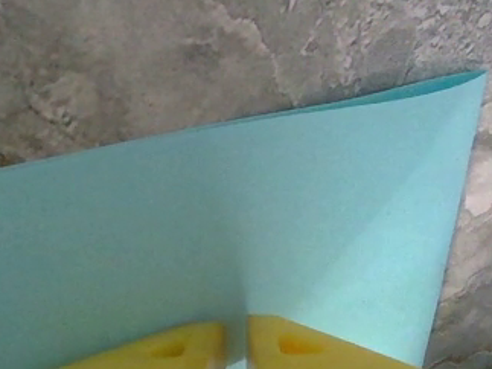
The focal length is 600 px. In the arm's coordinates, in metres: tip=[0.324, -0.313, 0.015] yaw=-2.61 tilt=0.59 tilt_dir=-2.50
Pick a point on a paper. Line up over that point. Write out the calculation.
Paper: pixel (311, 217)
Spot straight below the gripper: (223, 347)
Error right in the picture ≈ 0.016 m
Error up in the picture ≈ 0.019 m
Picture right, in the arm's axes = (cos(yaw), sin(yaw)) = (cos(-2.61), sin(-2.61)) = (-0.862, -0.507)
Picture up, in the arm's axes = (-sin(yaw), cos(yaw)) = (0.507, -0.862)
Move = error right × picture right + error up × picture up = 0.016 × (-0.862, -0.507) + 0.019 × (0.507, -0.862) = (-0.004, -0.024) m
Goal = tip + move = (0.324, -0.313) + (-0.004, -0.024) = (0.320, -0.337) m
Length of the move = √((-0.004)² + (-0.024)²) = 0.024 m
Lined up before the move (within 0.02 m)? 0.024 ≥ 0.02, so no
